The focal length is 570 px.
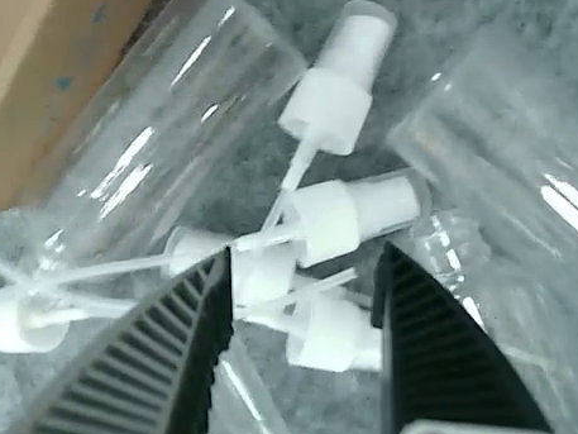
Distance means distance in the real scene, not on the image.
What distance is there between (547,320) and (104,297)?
0.151 metres

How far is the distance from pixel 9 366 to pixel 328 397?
0.401ft

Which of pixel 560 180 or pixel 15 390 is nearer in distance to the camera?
pixel 560 180

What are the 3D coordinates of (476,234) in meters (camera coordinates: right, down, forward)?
(0.061, 0.006, 0.186)

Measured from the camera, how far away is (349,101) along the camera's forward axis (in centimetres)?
16.5

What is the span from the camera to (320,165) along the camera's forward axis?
0.631ft

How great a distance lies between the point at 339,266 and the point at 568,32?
10.3 centimetres

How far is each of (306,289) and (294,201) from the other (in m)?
0.034

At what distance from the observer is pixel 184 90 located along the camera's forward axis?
0.644 feet

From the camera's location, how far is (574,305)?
0.604ft

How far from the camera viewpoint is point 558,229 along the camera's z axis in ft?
0.597

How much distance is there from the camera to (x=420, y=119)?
7.28 inches

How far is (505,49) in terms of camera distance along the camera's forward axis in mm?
179

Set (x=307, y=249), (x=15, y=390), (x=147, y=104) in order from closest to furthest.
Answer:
(x=307, y=249) → (x=147, y=104) → (x=15, y=390)

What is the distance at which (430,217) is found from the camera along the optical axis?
0.187 meters

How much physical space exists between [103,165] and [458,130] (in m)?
0.122

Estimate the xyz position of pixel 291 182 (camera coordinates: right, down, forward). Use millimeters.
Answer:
(1, -10, 172)

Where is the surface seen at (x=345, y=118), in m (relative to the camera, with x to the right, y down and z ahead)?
(0.017, -0.029, 0.166)

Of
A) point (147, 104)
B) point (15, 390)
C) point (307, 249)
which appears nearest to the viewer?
point (307, 249)

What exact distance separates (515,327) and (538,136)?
0.204 feet

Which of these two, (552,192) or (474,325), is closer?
(474,325)

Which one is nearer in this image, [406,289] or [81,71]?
[406,289]

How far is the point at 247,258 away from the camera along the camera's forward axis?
0.186m
